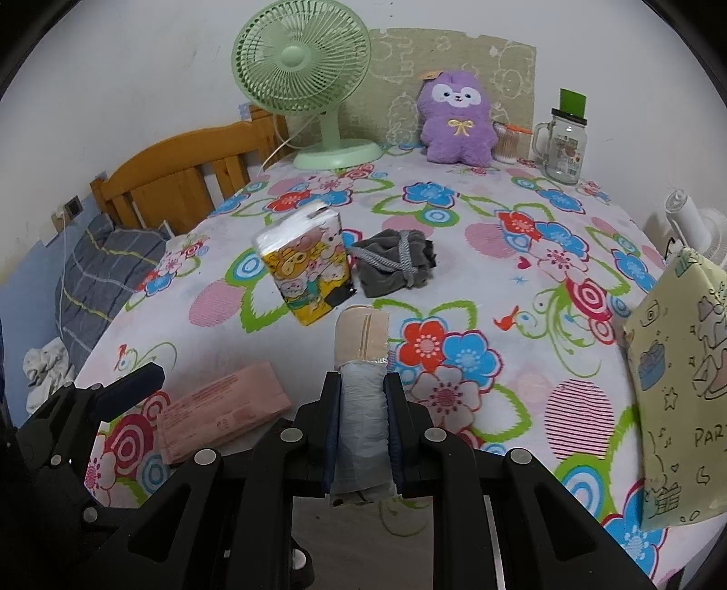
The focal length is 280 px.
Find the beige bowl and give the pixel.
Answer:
not in the image
Find a purple plush toy. Give the pixel, then the depth in centimeters.
Answer:
456,124, 37.7 cm
Ranking pixel 433,218 and pixel 236,470 by distance from the camera, which comes out farther?
Answer:
pixel 433,218
The green fan is how far from the camera? I need it in centimeters. Just the number.
Answer:
29.6
Locate a flowery cloth with one point.
Answer:
500,253
Estimate how far from the lens pixel 559,388 is. I need it in centimeters. Just the number.
Answer:
14.0
